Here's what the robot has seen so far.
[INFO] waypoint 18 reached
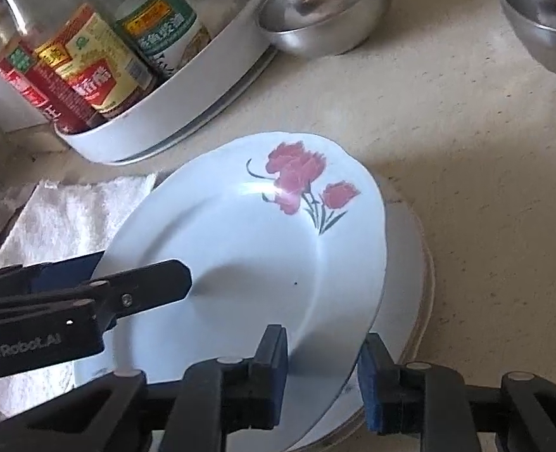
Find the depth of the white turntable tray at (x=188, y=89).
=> About 38.7 cm
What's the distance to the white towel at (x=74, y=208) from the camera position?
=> About 45.6 cm
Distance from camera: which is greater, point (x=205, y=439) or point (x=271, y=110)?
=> Point (x=271, y=110)
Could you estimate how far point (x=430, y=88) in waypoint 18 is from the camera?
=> About 30.4 cm
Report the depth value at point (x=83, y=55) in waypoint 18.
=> About 35.1 cm
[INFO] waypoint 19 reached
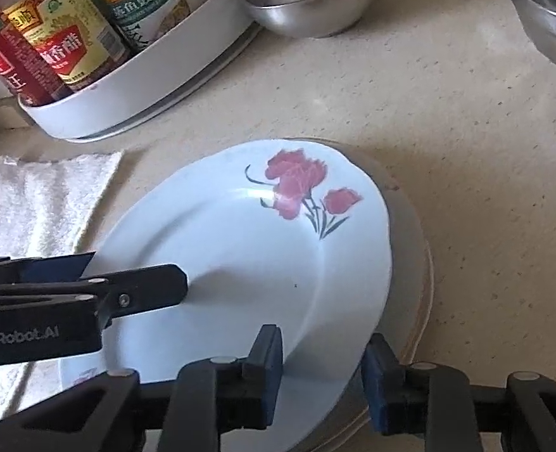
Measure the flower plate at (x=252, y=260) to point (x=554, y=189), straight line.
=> About 14.9 cm
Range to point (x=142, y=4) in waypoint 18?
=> About 34.9 cm
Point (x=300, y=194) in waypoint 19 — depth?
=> About 19.5 cm
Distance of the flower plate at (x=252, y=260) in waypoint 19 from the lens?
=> About 19.4 cm
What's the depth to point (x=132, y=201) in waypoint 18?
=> About 40.6 cm
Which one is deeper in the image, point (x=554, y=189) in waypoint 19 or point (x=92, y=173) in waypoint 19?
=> Point (x=92, y=173) in waypoint 19
